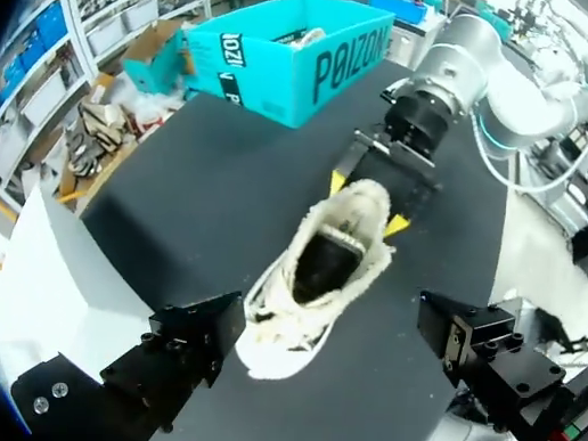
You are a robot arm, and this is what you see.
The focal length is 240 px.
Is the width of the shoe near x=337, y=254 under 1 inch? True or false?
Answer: false
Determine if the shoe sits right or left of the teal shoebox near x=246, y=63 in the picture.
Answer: right
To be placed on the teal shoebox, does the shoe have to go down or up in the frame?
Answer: up
